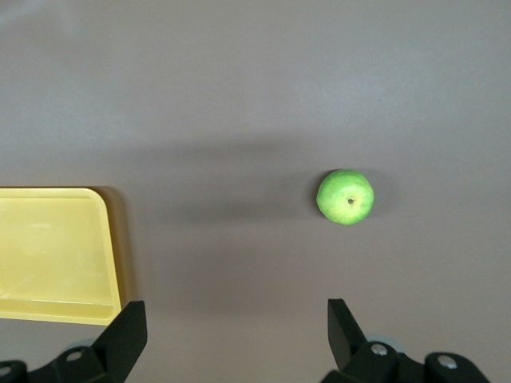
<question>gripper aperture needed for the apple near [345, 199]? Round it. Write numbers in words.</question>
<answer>seven centimetres</answer>
